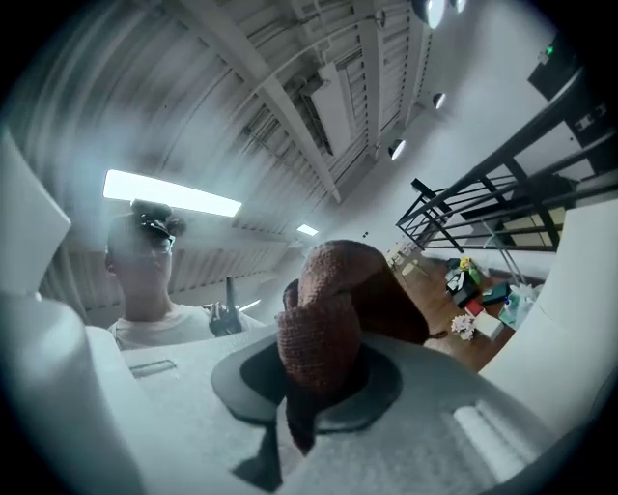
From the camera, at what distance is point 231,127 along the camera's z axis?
1.177 m

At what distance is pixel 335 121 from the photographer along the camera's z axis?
1.743m

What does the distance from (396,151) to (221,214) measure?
362.7 centimetres

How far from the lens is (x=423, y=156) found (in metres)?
3.357

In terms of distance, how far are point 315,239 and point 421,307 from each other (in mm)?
3670

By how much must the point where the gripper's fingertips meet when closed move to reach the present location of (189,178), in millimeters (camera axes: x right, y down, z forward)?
(-1330, -838, 1136)

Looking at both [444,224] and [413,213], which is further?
[444,224]

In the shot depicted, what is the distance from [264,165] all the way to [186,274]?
7.453ft

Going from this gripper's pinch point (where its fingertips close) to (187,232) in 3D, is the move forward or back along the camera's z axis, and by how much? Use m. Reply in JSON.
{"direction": "forward", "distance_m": 1.363}

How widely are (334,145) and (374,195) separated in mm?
2471

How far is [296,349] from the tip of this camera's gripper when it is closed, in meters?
0.048

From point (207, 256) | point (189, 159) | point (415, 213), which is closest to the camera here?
point (189, 159)

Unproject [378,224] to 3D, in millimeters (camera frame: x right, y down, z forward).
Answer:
(2025, -755, 4184)

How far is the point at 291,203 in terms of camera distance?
3.216 m

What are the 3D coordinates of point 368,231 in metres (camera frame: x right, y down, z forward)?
(1.755, -0.557, 4.311)

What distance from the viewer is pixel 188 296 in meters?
2.314

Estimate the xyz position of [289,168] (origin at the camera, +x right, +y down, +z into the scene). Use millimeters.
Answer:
(-385, -1413, 2350)

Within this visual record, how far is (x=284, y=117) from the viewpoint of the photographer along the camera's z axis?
130.1 centimetres

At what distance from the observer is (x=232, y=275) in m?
3.455

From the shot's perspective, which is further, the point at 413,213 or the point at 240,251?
the point at 240,251

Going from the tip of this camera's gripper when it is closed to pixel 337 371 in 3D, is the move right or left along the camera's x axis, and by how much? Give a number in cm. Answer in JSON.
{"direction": "right", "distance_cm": 2.0}

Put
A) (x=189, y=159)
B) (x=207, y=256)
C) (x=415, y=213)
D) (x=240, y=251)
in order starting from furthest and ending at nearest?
1. (x=240, y=251)
2. (x=207, y=256)
3. (x=415, y=213)
4. (x=189, y=159)

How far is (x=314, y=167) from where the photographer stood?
2656mm

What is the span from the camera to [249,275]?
4225 millimetres

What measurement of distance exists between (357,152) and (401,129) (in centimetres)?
203.0

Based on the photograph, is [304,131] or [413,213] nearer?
[304,131]

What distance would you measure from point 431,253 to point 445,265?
23.35 inches
